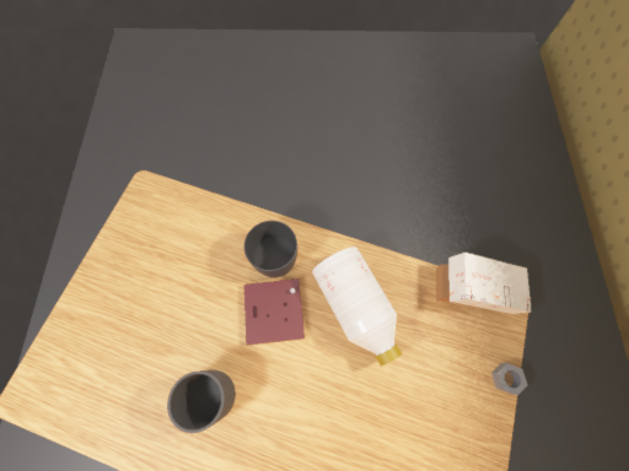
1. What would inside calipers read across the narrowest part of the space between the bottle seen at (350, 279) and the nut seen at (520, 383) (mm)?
124 millimeters.
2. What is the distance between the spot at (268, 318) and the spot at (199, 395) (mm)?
124 millimeters.
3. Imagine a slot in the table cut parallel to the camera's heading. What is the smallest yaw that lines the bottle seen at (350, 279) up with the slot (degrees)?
28 deg.
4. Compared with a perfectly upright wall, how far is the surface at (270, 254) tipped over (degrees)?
90 deg.
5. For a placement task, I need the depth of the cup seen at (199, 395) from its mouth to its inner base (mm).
52 millimeters.
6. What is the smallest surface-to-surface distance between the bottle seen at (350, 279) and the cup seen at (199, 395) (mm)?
152 millimeters.
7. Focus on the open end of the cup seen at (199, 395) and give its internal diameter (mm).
56 millimeters.
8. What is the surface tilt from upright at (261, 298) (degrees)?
90 deg.
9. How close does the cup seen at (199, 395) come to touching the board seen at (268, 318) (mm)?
43 millimeters.
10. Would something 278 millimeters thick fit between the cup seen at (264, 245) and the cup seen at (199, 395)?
Nope.
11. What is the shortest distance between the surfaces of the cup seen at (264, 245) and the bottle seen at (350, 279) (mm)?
27 millimeters.
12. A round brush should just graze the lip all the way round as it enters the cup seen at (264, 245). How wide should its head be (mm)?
66 millimeters.
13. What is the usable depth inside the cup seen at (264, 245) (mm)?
50 millimeters.
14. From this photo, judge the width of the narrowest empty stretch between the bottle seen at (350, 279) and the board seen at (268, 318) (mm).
24 millimeters.
